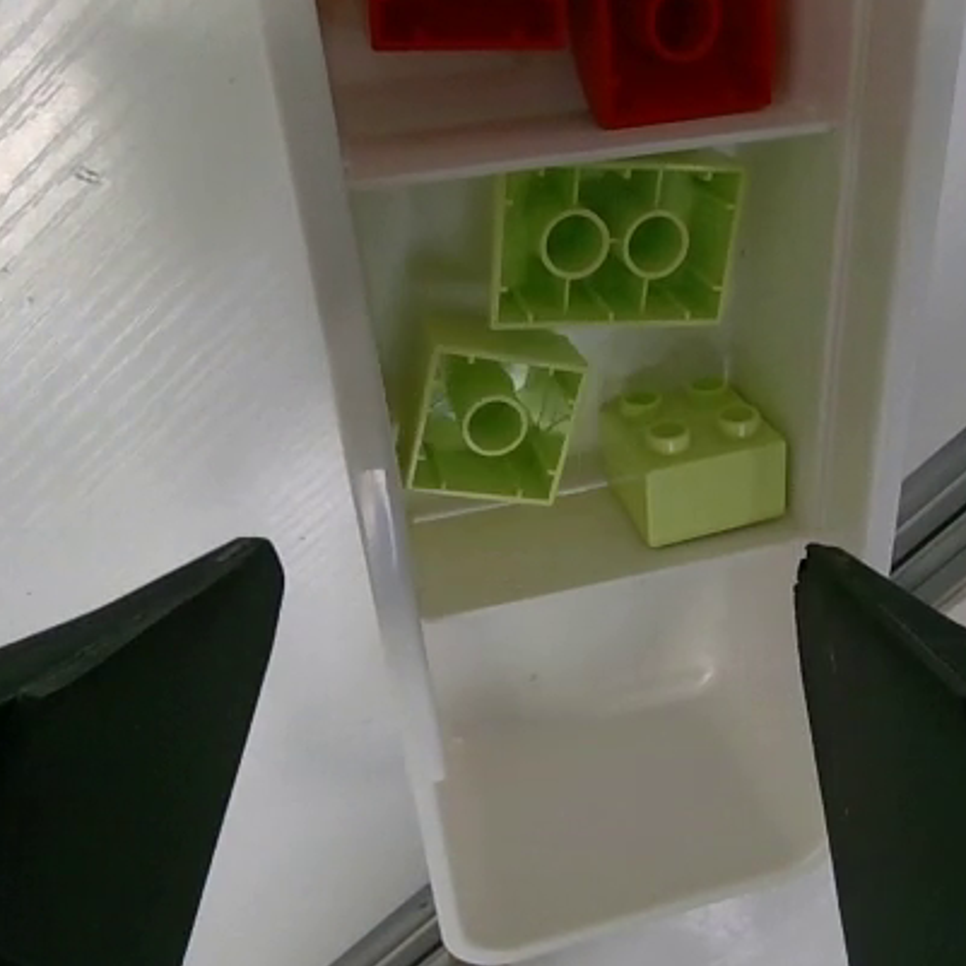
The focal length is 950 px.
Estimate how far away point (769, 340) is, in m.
0.20
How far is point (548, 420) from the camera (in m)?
0.19
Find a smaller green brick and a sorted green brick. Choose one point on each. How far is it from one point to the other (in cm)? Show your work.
Smaller green brick: at (694, 461), depth ≈ 19.4 cm
Sorted green brick: at (620, 244), depth ≈ 17.7 cm
Difference in the image plane ≈ 4.4 cm
Depth difference = 19.4 - 17.7 = 1.7 cm
Total distance = √(difference in the image plane² + depth difference²) = √(4.4² + 1.7²) = 4.7 cm
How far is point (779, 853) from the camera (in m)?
0.23
